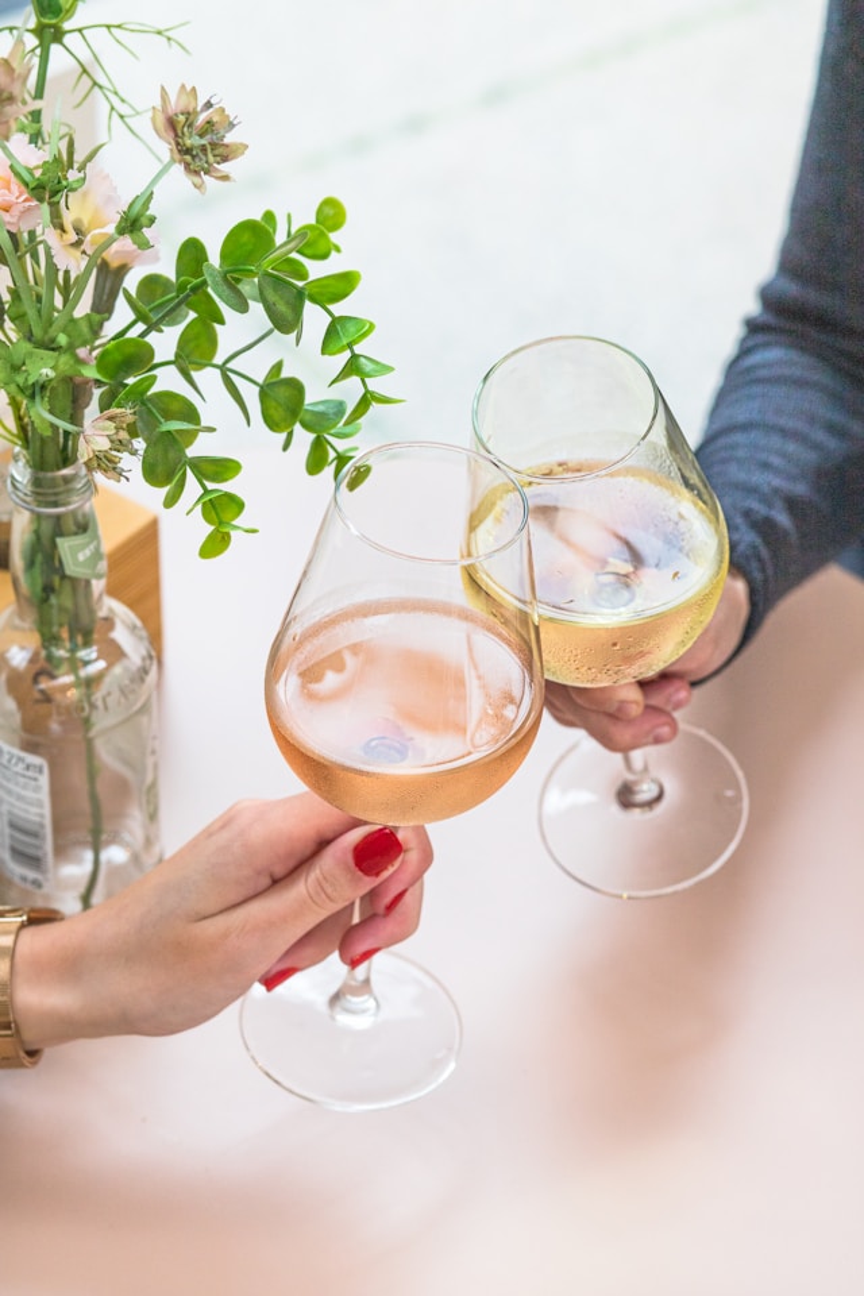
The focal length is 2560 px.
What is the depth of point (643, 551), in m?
0.87
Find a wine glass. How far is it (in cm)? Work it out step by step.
Position in the image: (398, 733)
Endpoints: (344, 1106), (436, 447)
Size in the image = sqrt((436 - 344)^2 + (1106 - 447)^2) = 665 px
Real size ≈ 20.3 cm
Depth = focal length * real size / size in the image = 2560 * 20.3 / 665 = 78.1 cm
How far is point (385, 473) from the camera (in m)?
0.78
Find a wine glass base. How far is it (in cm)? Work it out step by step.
Position in the image: (359, 1046)
Endpoints: (243, 1036), (459, 1036)
Size in the image = 459 - 243 = 216 px
Real size ≈ 7.6 cm
Depth = focal length * real size / size in the image = 2560 * 7.6 / 216 = 90.1 cm
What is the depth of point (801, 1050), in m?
0.88
